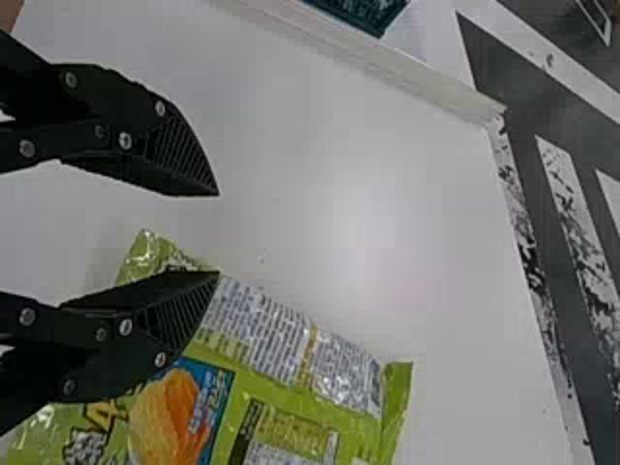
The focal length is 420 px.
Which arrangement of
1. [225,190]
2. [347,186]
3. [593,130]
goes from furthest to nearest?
[593,130], [347,186], [225,190]

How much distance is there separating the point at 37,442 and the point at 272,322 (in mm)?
149

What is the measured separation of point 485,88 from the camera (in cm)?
246.5

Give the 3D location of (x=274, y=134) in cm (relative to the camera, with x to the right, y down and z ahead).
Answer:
(-3.6, -10.0, 43.5)

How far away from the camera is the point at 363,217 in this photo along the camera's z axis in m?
0.450

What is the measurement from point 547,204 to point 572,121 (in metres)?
1.218

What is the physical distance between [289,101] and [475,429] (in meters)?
0.394

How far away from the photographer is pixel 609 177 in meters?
2.981

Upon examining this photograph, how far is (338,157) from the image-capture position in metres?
0.468

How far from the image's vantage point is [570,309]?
77.67 inches

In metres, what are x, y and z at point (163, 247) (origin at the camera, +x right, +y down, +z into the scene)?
(-0.107, 0.011, 0.322)

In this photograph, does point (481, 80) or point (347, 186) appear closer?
point (347, 186)

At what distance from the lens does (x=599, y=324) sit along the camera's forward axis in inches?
80.83

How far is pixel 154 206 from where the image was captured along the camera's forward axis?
0.344 meters

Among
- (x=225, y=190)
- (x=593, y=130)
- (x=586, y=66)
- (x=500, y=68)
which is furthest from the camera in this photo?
(x=586, y=66)

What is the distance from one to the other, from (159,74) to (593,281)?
2.526m

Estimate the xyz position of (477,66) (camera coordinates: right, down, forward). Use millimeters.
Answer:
(1048, -1038, 2537)

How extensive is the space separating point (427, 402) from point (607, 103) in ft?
14.671

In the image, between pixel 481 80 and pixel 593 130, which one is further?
pixel 593 130

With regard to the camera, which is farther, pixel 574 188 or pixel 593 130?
pixel 593 130

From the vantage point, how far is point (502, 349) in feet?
1.552

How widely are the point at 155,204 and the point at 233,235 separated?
0.066 metres

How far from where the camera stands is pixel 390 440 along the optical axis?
32.9 cm
